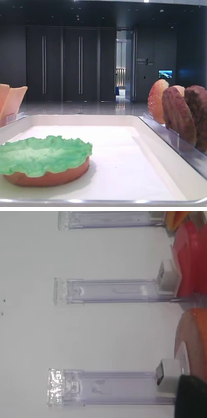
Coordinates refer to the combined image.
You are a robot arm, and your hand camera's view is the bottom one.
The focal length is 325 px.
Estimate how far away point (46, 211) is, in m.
0.504
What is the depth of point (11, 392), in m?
0.335
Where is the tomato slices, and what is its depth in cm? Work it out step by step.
Pixel: (202, 257)
Edge pixels: (200, 227), (200, 295)
Span in pixels = 295 − 227 = 68 px
Real span ≈ 7.4 cm
Depth = focal length × real span / span in pixels = 325 × 7.4 / 68 = 35.4 cm
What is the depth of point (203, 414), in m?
0.098
